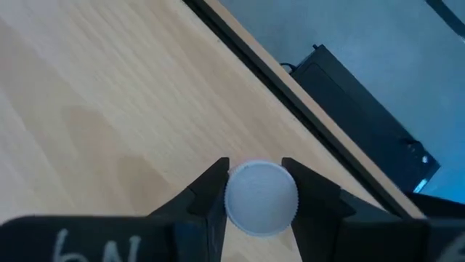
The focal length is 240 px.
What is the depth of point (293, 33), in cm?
107.3
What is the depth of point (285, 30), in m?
1.07
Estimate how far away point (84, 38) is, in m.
0.15
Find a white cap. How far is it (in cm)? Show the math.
Location: (262, 193)
Edge pixels: (261, 160), (261, 236)
Size in the image = 236 - 160 = 76 px
Physical size ≈ 2.7 cm
Depth = focal length * physical size / size in the image = 240 * 2.7 / 76 = 8.5 cm
